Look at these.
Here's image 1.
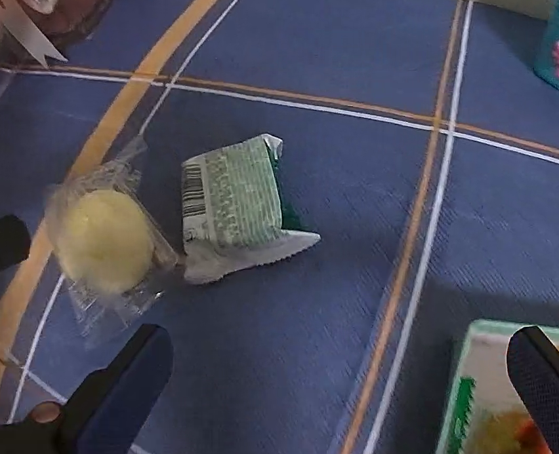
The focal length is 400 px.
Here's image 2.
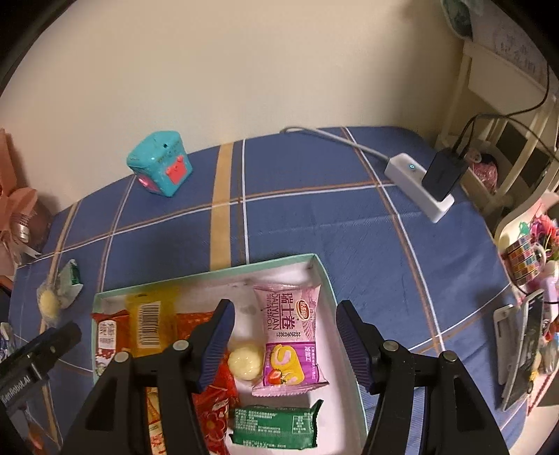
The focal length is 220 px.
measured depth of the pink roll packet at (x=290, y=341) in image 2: 159 millimeters.
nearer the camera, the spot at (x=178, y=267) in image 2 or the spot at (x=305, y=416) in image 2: The spot at (x=305, y=416) in image 2.
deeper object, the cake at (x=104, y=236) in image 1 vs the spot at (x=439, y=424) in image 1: The cake at (x=104, y=236) in image 1.
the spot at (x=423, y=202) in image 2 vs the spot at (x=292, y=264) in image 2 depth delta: 36 millimeters.
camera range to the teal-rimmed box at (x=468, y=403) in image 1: 145 millimeters.
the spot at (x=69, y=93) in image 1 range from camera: 306 millimeters.
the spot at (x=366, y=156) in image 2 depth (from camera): 318 millimeters.
